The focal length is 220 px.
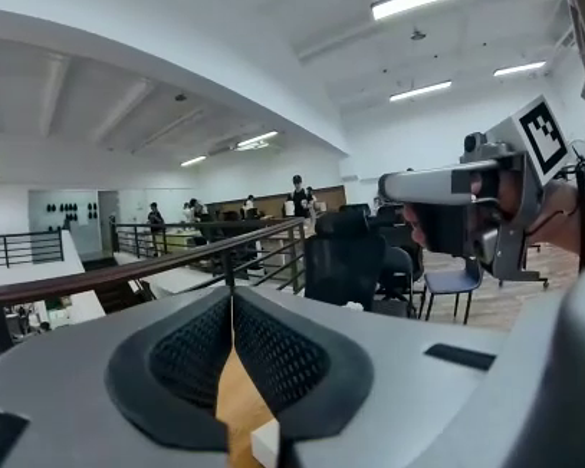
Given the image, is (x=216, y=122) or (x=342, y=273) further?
(x=216, y=122)

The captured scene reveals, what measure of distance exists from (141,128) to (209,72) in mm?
4074

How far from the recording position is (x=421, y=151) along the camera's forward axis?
428.1cm

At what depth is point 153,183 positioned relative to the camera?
200.37 inches

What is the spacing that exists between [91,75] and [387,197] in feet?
13.61

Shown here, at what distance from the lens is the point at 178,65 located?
88.6 centimetres

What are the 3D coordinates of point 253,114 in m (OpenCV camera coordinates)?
(-0.332, -1.142, 1.843)

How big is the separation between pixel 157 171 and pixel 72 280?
5.70 metres

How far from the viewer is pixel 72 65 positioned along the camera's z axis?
1.41 meters

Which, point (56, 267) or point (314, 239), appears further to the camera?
point (56, 267)

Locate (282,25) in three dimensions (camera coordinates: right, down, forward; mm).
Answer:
(45, -2619, 2003)

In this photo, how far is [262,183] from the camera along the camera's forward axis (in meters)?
5.68

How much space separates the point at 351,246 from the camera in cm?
133.9

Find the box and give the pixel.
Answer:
[265, 447]

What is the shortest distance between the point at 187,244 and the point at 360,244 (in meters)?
3.24

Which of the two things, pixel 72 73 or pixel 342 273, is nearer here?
pixel 342 273

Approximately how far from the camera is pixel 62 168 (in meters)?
3.07

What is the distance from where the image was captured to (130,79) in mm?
2224
